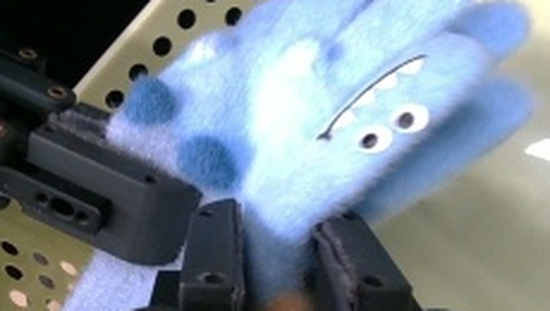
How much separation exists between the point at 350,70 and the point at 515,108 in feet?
0.098

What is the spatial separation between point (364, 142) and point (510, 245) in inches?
4.28

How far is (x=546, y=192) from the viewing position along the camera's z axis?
0.599ft

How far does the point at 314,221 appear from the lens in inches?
3.71

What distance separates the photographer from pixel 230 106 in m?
0.127

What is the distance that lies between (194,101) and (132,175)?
2.6cm

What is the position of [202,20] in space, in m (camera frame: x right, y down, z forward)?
(-0.031, -0.056, 0.223)

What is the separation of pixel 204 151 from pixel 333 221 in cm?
4.2

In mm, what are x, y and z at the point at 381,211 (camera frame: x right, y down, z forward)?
(20, 11, 103)

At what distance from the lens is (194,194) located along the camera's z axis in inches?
4.64

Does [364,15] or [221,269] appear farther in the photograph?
[364,15]

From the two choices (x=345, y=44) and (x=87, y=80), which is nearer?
(x=345, y=44)

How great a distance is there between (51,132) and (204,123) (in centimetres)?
3.6

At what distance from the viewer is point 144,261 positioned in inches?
4.67

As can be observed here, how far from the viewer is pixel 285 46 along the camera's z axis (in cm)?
11.7

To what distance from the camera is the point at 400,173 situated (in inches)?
3.98

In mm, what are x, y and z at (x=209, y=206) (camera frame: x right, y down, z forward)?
(-14, 11, 110)

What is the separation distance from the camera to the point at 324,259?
0.085 metres

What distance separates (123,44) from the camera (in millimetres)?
212

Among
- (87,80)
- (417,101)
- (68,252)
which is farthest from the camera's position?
(68,252)

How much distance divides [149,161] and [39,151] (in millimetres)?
25

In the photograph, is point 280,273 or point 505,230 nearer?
point 280,273

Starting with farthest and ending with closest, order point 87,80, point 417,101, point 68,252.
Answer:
point 68,252, point 87,80, point 417,101
